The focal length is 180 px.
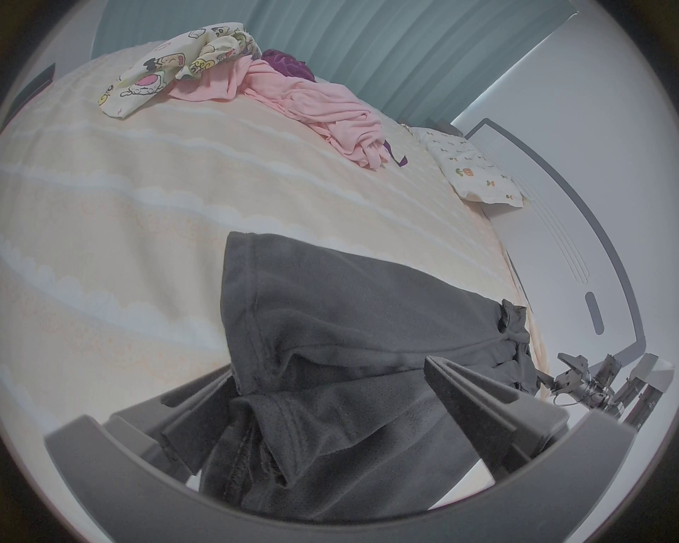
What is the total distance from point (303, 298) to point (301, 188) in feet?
0.356

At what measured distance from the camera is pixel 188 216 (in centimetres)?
9.4

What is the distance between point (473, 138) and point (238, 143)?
4.700 ft

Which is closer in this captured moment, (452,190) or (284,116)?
(284,116)

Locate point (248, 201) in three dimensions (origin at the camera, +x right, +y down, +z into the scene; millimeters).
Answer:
(-68, -52, 123)

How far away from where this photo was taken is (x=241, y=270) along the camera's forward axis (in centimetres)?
9.2

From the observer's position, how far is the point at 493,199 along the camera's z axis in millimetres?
589

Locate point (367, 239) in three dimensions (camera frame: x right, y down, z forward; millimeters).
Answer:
(28, -31, 175)

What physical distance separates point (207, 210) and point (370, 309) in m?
0.131

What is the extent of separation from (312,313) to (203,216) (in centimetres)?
9.4

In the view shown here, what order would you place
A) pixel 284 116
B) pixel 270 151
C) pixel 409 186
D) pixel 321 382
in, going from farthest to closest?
pixel 409 186, pixel 284 116, pixel 270 151, pixel 321 382

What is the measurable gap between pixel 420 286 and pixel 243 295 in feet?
0.476

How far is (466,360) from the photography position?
16.5 cm

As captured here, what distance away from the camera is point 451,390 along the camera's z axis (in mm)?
65

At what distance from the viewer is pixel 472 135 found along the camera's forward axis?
2.877 feet

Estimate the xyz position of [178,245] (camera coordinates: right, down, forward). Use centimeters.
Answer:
(-9.3, -1.5, 8.5)

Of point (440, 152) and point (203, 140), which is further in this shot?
point (440, 152)

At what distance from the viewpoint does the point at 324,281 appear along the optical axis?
0.117 meters

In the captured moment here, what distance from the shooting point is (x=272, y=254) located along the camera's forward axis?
0.104m

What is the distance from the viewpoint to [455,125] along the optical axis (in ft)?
3.423

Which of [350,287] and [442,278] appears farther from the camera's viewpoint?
[442,278]

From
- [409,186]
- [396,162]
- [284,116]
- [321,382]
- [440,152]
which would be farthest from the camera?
[440,152]

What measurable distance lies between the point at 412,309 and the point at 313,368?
0.095 metres
